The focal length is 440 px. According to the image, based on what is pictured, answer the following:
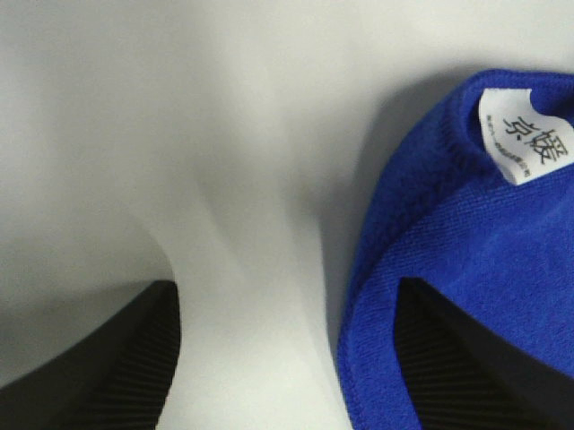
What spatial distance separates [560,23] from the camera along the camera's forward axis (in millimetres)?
148

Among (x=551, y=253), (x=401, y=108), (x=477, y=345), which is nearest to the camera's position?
(x=477, y=345)

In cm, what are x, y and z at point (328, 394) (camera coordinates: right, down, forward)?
(1.5, 6.7, 14.9)

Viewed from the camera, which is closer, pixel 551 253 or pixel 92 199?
pixel 92 199

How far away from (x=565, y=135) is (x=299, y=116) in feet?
0.25

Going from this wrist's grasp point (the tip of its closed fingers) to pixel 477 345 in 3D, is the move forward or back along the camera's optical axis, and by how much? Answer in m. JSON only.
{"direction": "back", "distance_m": 0.036}

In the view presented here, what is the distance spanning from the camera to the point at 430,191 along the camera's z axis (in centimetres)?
10.2

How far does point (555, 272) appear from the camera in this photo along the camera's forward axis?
0.17 metres

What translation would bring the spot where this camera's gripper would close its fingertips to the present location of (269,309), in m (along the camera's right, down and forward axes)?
(-0.005, 0.003, 0.012)

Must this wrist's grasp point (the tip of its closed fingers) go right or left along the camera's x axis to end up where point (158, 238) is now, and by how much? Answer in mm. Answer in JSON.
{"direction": "left", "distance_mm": 33}

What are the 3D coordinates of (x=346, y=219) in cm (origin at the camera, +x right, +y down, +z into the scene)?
(1.9, 0.8, 13.6)

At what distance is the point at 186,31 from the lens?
106mm

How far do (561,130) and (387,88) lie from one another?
0.05 meters

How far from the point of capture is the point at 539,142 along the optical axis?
12.8cm

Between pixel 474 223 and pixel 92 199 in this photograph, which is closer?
pixel 92 199

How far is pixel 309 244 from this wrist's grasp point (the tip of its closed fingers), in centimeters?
2.2

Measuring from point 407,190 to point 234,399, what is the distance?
0.08m

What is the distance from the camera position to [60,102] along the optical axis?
3.94 inches

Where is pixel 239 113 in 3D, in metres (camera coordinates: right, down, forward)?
(-0.012, -0.021, 0.115)

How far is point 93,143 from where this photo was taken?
10.4 cm

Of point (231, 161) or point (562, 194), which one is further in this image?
point (562, 194)

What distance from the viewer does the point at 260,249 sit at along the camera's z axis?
0.13m

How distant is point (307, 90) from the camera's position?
121mm

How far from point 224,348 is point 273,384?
0.02m

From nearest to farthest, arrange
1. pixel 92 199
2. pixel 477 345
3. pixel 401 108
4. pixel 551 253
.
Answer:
pixel 477 345 < pixel 92 199 < pixel 401 108 < pixel 551 253

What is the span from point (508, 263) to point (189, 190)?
119 millimetres

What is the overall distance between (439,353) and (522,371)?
20 millimetres
